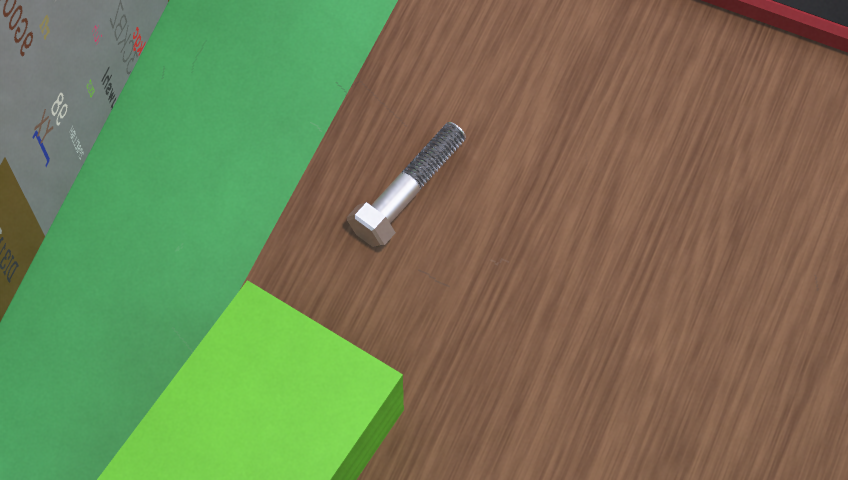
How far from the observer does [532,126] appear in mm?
358

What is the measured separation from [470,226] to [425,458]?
5.4 cm

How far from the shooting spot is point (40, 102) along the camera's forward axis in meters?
0.320

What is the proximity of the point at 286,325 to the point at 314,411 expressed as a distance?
0.019 meters

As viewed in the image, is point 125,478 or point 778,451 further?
point 778,451

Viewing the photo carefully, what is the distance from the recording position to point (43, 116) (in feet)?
1.061

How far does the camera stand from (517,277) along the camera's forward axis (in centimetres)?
34.1

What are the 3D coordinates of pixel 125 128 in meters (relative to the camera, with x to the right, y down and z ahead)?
(-0.068, -0.025, 0.358)

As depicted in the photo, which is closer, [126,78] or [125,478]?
[125,478]

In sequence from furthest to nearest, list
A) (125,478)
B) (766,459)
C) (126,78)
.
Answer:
1. (126,78)
2. (766,459)
3. (125,478)

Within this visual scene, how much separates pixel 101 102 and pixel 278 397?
8.8 centimetres

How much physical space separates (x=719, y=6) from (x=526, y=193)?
0.068 meters

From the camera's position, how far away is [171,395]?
12.09 inches

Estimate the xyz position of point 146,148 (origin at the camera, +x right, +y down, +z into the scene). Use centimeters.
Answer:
(-6.3, -2.1, 35.5)

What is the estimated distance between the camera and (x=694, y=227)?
13.65 inches

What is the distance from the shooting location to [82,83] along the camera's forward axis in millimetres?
337

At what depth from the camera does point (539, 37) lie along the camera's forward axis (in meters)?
0.368

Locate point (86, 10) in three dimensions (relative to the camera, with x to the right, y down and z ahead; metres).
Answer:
(-0.071, -0.048, 0.327)

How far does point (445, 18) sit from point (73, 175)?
9.4 cm

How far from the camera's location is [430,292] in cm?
34.0

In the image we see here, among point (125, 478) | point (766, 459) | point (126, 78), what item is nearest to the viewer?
point (125, 478)

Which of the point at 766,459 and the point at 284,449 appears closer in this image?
the point at 284,449
